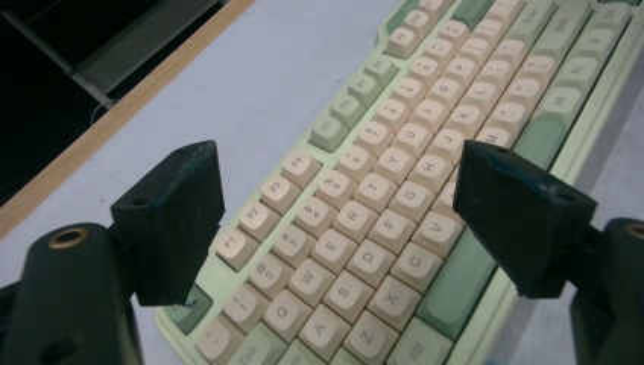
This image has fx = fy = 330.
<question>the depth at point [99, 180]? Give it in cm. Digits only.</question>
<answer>31.0</answer>
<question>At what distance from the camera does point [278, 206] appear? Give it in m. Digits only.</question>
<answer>0.180</answer>
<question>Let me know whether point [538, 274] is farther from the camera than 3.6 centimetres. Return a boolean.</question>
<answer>True</answer>
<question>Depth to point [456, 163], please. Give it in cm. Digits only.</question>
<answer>17.1</answer>
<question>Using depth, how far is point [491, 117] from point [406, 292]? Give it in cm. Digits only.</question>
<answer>10.5</answer>
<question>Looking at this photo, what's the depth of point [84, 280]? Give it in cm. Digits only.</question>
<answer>5.8</answer>
